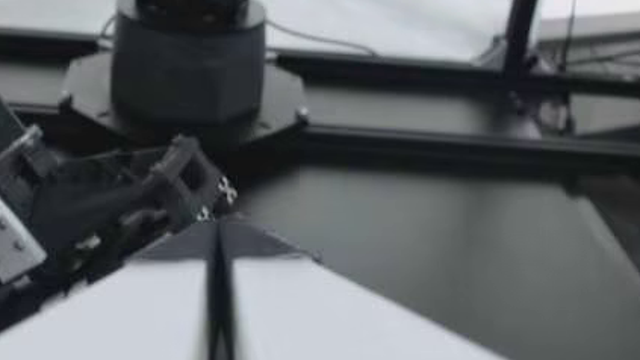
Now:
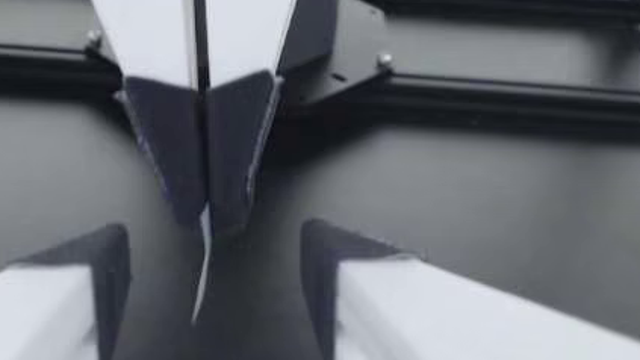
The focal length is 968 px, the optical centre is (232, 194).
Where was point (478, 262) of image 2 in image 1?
[377, 260]
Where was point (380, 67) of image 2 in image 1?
[298, 118]
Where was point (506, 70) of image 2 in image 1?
[401, 124]
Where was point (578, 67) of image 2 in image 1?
[464, 123]
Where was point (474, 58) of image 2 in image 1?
[376, 115]
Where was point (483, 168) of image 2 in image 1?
[382, 195]
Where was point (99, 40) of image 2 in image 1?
[70, 97]
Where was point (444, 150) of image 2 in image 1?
[350, 182]
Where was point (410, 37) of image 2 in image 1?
[324, 99]
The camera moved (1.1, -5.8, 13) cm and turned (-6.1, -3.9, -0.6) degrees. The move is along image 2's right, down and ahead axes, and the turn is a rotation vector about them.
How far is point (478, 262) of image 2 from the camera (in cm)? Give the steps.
In image 1: (377, 260)
Lens distortion: small
With the camera's turn undone = (377, 260) rotated by (6.1, 3.9, 0.6) degrees = (445, 159)
Shift in y = 159 - 262 = -103 px
Pixels from centre = 159 - 194 = -35 px
Depth = (focal length * move down - pixels from centre * move ahead) / shift = (968 * (-5.8) - (-35) * 13) / (-103) = (-5614.4 - (-455)) / (-103) = -5159.4 / (-103) = 50.1 cm
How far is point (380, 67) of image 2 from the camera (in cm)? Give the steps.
In image 1: (298, 118)
Lens distortion: small
With the camera's turn undone = (298, 118) rotated by (6.1, 3.9, 0.6) degrees = (367, 13)
Shift in y = 13 - 67 = -54 px
Pixels from centre = 13 - 194 = -181 px
Depth = (focal length * move down - pixels from centre * move ahead) / shift = (968 * (-5.8) - (-181) * 13) / (-54) = (-5614.4 - (-2353)) / (-54) = -3261.4 / (-54) = 60.4 cm
